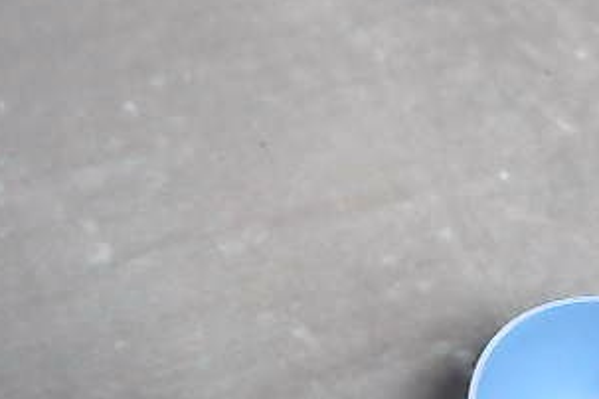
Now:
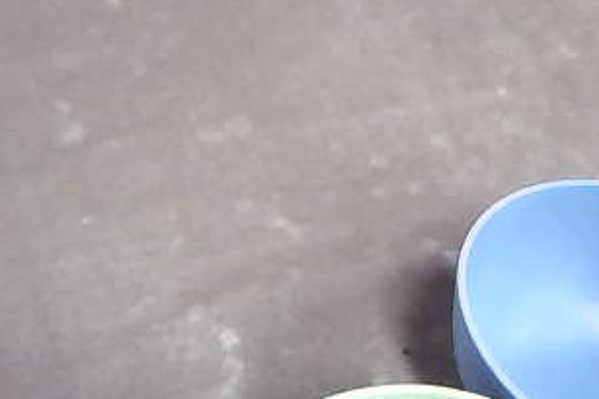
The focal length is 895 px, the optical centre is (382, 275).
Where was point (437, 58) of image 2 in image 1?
[441, 144]
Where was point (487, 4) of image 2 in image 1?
[486, 81]
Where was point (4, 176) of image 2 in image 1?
[40, 305]
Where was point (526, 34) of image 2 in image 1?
[526, 110]
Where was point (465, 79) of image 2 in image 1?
[468, 165]
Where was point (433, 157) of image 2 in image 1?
[441, 251]
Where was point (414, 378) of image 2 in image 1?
out of view
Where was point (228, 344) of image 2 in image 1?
out of view
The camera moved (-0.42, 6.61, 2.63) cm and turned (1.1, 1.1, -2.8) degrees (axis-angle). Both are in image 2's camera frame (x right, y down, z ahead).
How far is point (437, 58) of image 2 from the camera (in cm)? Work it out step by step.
Match in image 1: (441, 144)
Lens distortion: small
Corrected for the turn = (441, 144) rotated by (-1.1, -1.1, 2.8) degrees = (430, 164)
Parallax in y = 164 − 58 = 106 px
Pixels from centre = 164 − 275 = -111 px
Depth = (focal length × move down − pixels from centre × move ahead) ÷ parallax = (895 × 6.61 − (-111) × 2.63) ÷ 106 = (5915.95 − (-291.93)) ÷ 106 = 6207.88 ÷ 106 = 58.6 cm
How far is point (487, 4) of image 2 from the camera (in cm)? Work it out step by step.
Match in image 1: (486, 81)
Lens distortion: small
Corrected for the turn = (486, 81) rotated by (-1.1, -1.1, 2.8) degrees = (477, 104)
Parallax in y = 104 − 4 = 100 px
Pixels from centre = 104 − 275 = -171 px
Depth = (focal length × move down − pixels from centre × move ahead) ÷ parallax = (895 × 6.61 − (-171) × 2.63) ÷ 100 = (5915.95 − (-449.73)) ÷ 100 = 6365.68 ÷ 100 = 63.7 cm
